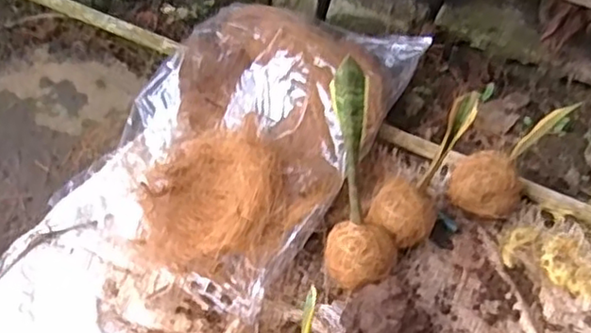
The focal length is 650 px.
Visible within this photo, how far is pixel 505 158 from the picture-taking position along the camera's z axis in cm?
80.3

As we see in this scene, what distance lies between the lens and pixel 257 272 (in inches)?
29.84

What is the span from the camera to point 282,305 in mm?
757

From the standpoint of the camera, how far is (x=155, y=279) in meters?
0.78

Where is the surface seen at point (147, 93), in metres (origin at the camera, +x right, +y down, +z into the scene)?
(-0.195, -0.096, 0.858)

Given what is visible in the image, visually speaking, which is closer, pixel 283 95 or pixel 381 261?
pixel 381 261

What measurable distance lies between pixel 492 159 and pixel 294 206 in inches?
9.96

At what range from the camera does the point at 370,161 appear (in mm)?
879

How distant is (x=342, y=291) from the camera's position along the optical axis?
78.7 centimetres

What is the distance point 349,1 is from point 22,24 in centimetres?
51.3

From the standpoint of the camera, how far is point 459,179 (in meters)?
0.82

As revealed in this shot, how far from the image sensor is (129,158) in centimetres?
85.4

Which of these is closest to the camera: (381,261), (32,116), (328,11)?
(381,261)

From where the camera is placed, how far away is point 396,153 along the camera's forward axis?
0.90m

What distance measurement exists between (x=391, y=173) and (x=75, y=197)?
16.32 inches

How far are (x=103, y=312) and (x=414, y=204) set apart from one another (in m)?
0.39

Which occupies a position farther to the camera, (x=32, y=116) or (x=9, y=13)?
(x=9, y=13)

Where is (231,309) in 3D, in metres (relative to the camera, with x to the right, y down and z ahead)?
(-0.074, 0.167, 0.755)

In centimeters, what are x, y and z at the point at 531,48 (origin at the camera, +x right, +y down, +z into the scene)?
(33.7, -16.8, 94.0)

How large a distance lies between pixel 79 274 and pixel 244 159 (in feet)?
0.81

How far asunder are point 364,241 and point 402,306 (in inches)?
3.27

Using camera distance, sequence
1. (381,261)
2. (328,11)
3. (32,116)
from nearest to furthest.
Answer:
(381,261), (32,116), (328,11)

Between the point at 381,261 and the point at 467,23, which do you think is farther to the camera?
the point at 467,23
